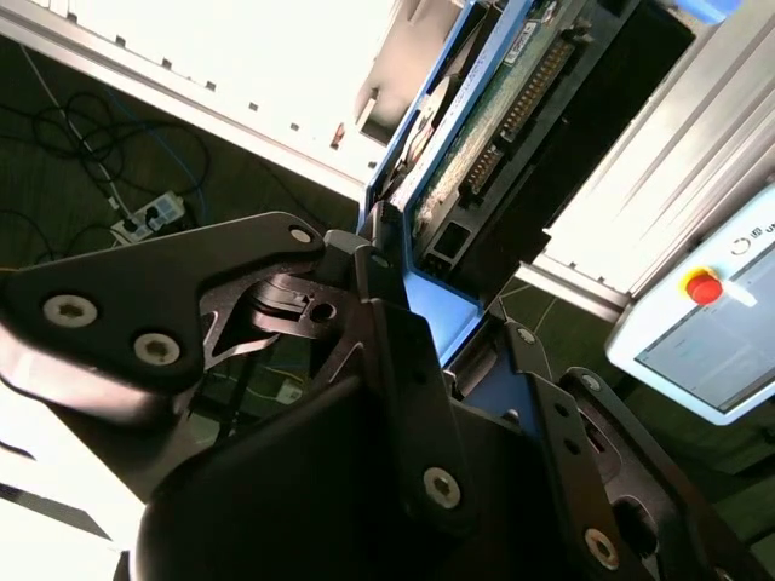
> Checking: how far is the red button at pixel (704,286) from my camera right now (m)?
0.462
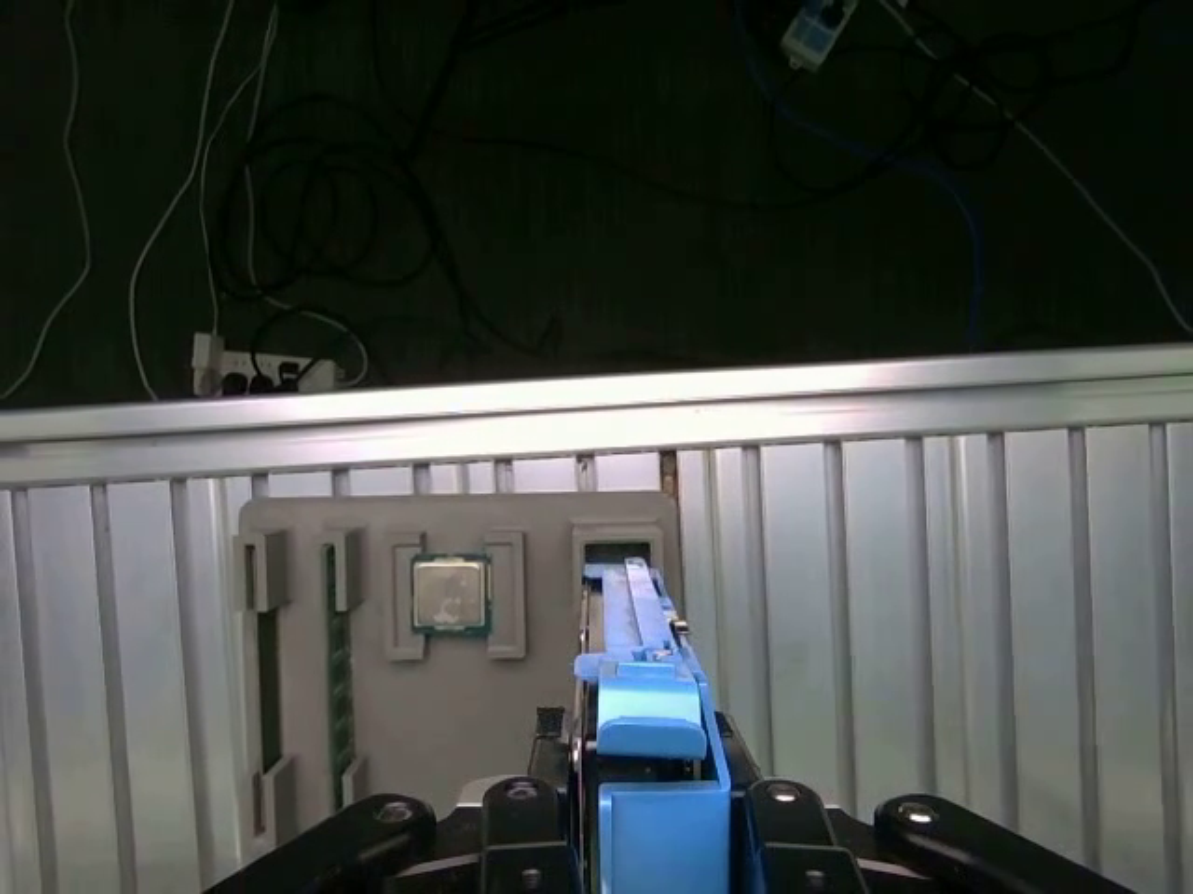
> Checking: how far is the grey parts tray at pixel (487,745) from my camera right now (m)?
0.353
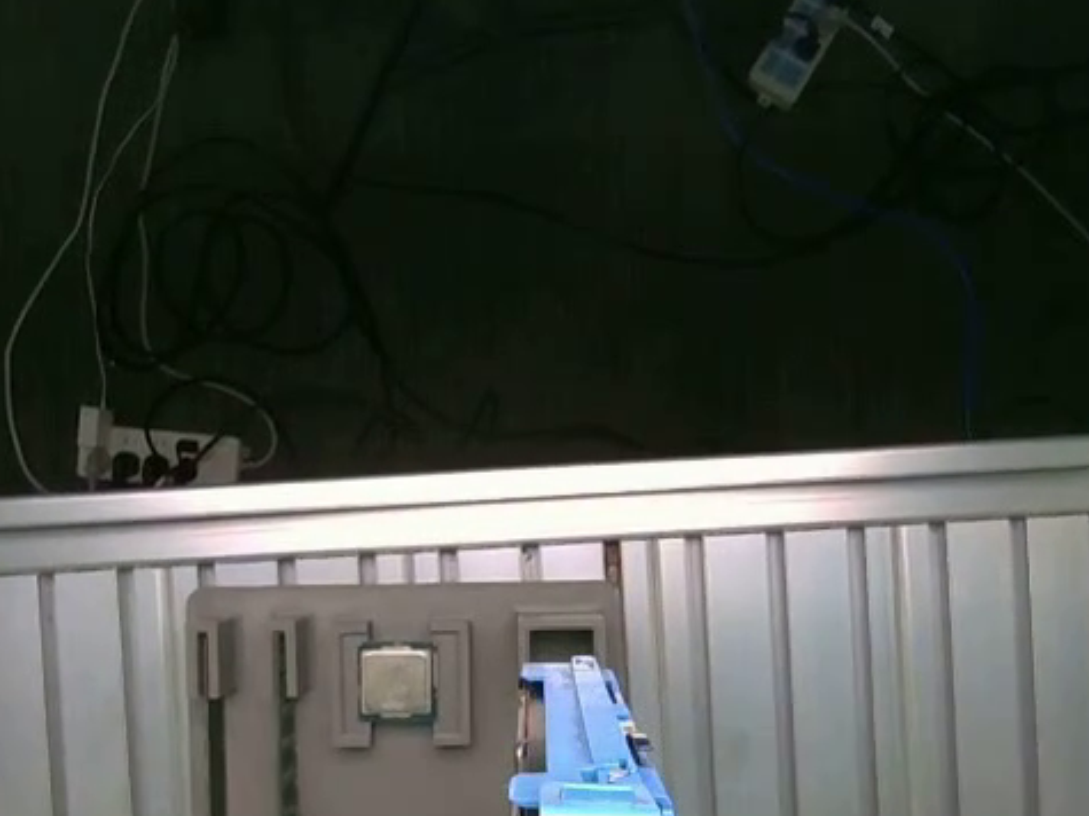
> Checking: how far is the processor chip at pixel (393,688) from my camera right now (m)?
0.425
